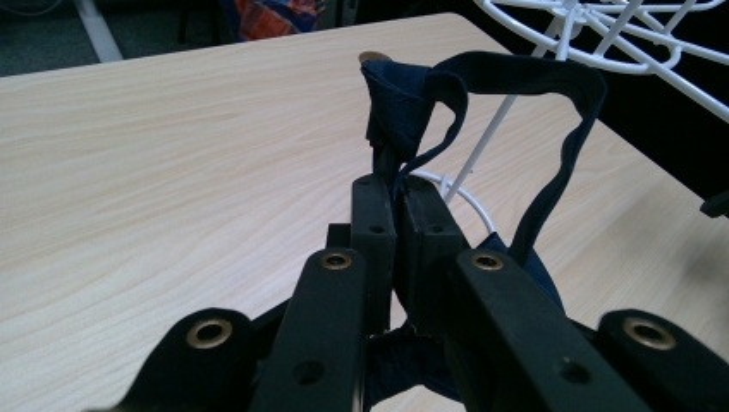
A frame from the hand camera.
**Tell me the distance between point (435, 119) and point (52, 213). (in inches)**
14.6 inches

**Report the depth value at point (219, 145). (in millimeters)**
338 millimeters

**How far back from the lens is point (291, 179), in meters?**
0.333 meters

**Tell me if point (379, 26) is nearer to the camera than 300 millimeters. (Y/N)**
N

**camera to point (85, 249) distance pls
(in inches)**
10.0 inches

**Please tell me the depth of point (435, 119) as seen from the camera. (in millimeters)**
441 millimeters

